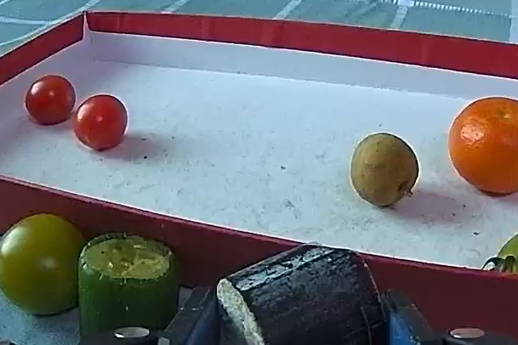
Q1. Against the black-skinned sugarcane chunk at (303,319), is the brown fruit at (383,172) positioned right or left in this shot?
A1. right

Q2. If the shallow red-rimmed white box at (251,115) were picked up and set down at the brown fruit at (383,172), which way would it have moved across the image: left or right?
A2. right

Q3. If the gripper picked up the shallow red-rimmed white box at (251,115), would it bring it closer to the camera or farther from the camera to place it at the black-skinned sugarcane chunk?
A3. closer

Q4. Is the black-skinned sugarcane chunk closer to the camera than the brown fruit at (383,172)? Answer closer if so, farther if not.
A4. closer

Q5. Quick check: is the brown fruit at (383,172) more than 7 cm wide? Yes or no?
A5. no

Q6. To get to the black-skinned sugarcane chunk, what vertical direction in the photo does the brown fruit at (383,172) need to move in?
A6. down

